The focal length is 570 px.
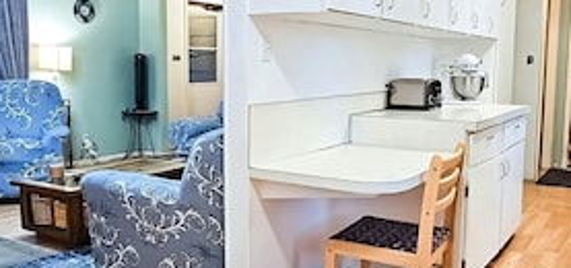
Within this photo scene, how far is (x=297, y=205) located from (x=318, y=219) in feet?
0.85

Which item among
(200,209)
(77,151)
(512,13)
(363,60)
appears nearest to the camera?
(200,209)

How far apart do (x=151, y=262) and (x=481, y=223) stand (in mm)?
1658

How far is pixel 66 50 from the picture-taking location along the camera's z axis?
581cm

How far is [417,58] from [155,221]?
6.83 ft

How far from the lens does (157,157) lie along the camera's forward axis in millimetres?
6865

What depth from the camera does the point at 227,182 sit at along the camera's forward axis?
2.35 metres

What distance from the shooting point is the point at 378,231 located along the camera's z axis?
93.3 inches

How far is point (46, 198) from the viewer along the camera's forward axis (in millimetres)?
3711

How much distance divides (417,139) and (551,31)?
3.81 meters

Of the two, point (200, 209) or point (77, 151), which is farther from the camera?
point (77, 151)

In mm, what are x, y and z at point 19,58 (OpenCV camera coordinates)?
(-2643, -755, 5602)

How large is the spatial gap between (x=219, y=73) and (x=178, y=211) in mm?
5318

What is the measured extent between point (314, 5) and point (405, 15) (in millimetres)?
765

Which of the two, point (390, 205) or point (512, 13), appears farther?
point (512, 13)

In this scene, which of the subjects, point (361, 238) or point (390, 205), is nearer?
point (361, 238)

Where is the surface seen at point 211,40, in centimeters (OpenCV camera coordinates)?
(-100, -128, 759)

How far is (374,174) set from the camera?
220 cm

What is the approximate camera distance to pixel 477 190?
110 inches

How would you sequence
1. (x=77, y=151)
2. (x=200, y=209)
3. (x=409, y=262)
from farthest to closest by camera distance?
1. (x=77, y=151)
2. (x=200, y=209)
3. (x=409, y=262)

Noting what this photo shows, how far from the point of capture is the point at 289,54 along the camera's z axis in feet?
8.06

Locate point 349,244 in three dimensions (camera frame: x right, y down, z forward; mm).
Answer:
(253, 430, 2271)

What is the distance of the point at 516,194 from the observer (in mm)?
3616
